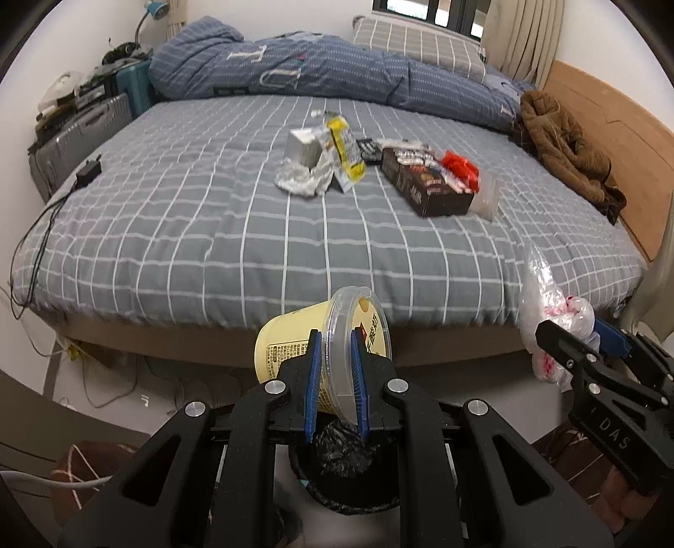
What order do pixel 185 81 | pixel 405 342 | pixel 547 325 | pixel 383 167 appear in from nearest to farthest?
pixel 547 325 < pixel 405 342 < pixel 383 167 < pixel 185 81

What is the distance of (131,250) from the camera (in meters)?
0.259

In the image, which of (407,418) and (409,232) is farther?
(409,232)

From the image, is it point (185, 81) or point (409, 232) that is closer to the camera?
point (409, 232)

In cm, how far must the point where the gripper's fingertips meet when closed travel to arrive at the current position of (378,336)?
4.2

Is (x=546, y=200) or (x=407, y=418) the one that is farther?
(x=546, y=200)

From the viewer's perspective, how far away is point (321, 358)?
0.342 ft

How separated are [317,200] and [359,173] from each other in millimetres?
105

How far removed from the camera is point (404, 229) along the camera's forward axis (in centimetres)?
32.1

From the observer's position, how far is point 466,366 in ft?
2.386

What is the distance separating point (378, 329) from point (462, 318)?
190 millimetres

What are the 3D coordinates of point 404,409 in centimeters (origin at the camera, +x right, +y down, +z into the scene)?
(2.0, 3.8, 6.6)

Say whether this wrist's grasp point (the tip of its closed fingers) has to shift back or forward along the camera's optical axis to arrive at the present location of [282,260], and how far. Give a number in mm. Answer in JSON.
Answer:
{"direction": "forward", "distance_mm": 146}

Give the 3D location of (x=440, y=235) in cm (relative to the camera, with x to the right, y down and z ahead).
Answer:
(13.8, -5.5, 31.7)

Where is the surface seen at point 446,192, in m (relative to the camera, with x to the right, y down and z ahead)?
(0.153, -0.115, 0.317)

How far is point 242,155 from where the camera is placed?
0.415m

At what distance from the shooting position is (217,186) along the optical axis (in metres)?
0.354

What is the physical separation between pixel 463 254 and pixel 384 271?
0.371 feet

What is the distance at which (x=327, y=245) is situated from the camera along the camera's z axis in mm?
292

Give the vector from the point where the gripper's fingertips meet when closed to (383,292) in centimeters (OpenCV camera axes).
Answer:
(5.4, -1.8, 15.3)

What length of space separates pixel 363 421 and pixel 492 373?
88.0 centimetres

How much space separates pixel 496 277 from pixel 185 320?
0.402 metres

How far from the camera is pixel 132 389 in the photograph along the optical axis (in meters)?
0.585

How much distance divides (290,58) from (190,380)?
1117mm

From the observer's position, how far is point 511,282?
0.308 meters

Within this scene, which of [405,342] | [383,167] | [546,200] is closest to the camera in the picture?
[405,342]

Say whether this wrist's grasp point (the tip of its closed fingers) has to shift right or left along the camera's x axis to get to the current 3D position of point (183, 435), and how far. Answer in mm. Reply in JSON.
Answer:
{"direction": "left", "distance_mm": 40}
